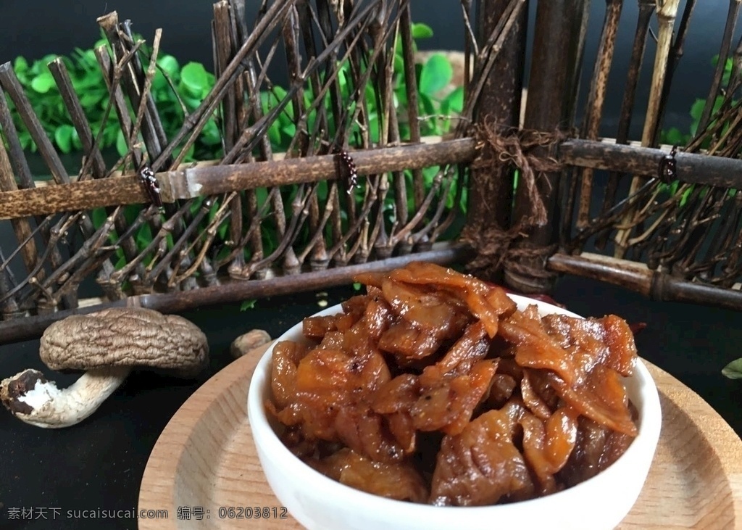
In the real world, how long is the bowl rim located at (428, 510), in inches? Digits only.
4
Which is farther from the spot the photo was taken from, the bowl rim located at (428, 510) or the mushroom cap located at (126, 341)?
mushroom cap
